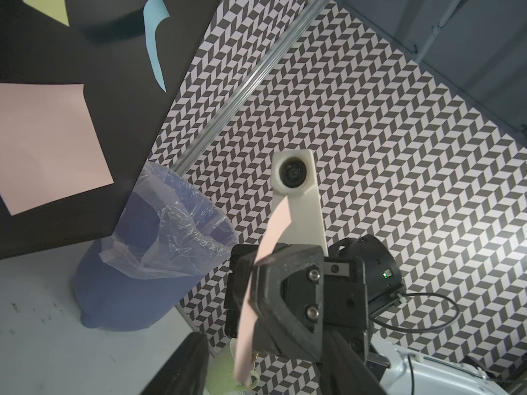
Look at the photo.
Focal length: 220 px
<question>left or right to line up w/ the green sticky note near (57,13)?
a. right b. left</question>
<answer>b</answer>
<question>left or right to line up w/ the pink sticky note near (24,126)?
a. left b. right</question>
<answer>a</answer>
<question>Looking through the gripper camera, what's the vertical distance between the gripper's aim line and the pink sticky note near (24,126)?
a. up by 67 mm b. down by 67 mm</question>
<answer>a</answer>
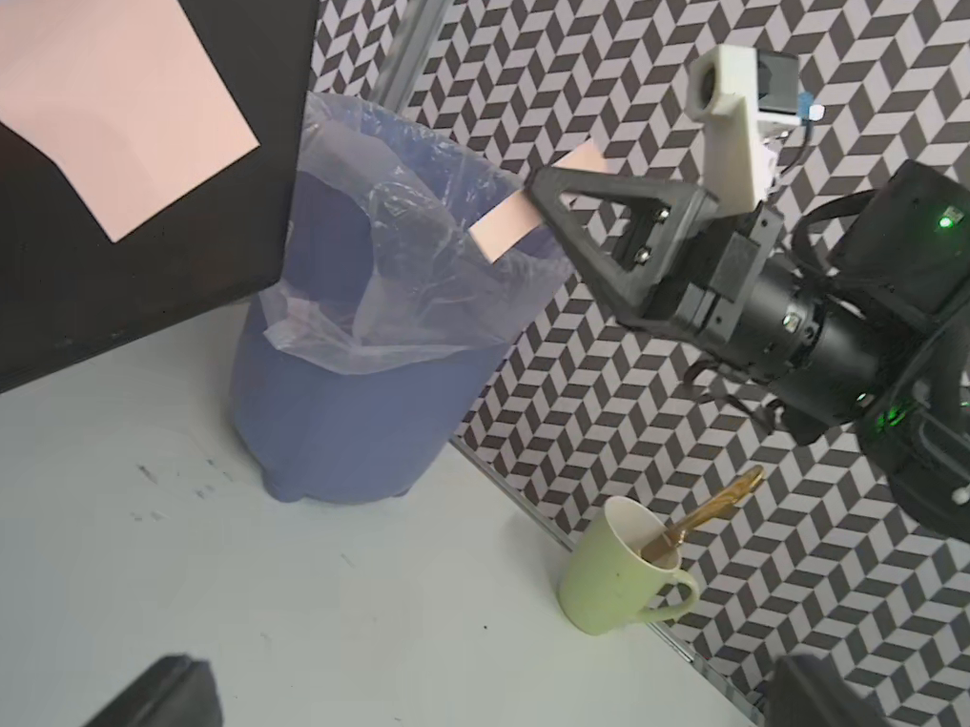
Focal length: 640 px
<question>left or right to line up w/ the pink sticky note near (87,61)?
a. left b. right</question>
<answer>a</answer>
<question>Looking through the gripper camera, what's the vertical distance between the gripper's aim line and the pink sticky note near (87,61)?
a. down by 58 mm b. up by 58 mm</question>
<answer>b</answer>
